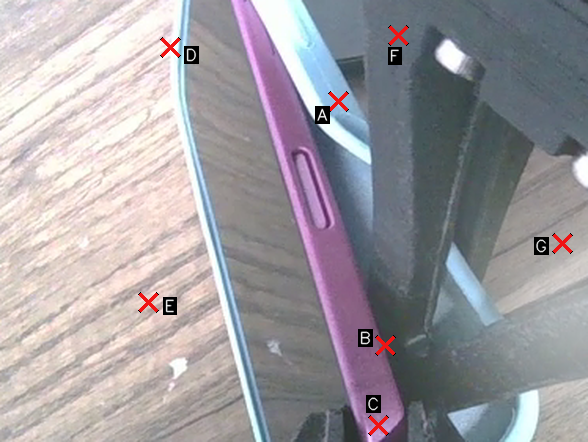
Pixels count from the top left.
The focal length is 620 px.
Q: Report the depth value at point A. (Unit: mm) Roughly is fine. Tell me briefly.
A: 114 millimetres or so.
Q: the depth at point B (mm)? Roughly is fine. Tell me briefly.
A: 107 millimetres, roughly.
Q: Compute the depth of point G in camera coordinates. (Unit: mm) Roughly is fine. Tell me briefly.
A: Estimated at 150 millimetres.
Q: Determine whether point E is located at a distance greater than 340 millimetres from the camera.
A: No.
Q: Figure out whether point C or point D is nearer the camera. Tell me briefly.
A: Point C is in front.
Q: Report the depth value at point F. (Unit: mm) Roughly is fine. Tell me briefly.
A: Close to 75 millimetres.
